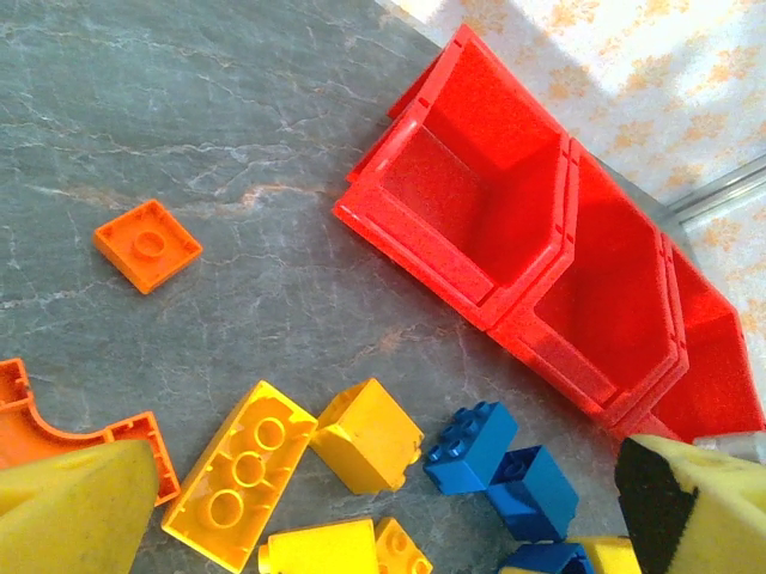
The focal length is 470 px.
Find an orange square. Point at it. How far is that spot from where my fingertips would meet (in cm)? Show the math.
Where the fingertips would meet: pixel (383, 462), depth ≈ 9.4 cm
Orange square: pixel (145, 242), depth ≈ 20.7 cm
Ahead = object depth − fingertip depth = 20.7 − 9.4 = 11.3 cm
Right of the fingertips ≈ -10.3 cm
Down from the fingertips ≈ -5.5 cm
Total distance = √(ahead² + right² + down²) = √(11.3² + (-10.3)² + (-5.5)²) = 16.2 cm
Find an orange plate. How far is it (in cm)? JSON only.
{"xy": [30, 439], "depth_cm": 15.4}
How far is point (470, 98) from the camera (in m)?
0.36
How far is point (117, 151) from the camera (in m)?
0.23
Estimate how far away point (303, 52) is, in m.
0.34
